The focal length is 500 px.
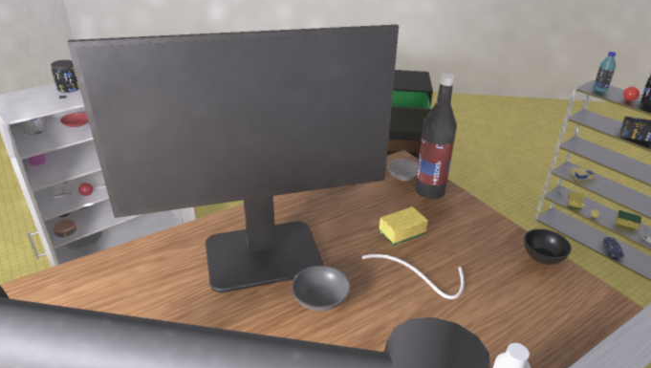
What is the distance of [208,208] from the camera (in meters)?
2.640

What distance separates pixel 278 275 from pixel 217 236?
7.07 inches

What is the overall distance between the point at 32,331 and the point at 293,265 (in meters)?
0.589

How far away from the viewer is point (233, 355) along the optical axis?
382 millimetres

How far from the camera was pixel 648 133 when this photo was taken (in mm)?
2065

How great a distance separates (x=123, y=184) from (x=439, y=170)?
0.677 meters

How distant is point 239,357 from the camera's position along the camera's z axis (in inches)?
14.93

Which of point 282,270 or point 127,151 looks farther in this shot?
point 282,270

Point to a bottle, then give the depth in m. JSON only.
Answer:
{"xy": [437, 143], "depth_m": 1.127}

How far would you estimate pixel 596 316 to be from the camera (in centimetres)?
90.3

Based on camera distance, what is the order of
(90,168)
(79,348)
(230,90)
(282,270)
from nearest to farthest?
(79,348), (230,90), (282,270), (90,168)

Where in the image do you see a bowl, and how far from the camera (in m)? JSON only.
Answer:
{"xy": [547, 246], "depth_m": 1.054}

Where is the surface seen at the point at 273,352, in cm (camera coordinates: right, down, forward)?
(-3.8, 12.5, 37.8)

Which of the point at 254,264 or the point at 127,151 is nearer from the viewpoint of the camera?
the point at 127,151

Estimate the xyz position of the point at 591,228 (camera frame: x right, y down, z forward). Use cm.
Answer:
(136.6, 23.1, 251.6)

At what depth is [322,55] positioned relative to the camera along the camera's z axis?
0.830 m

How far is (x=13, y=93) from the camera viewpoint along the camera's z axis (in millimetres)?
2042

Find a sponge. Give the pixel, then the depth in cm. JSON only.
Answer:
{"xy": [402, 226], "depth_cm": 105.8}

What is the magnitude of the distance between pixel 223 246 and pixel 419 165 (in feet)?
1.608

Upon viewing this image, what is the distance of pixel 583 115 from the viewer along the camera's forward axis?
7.506ft
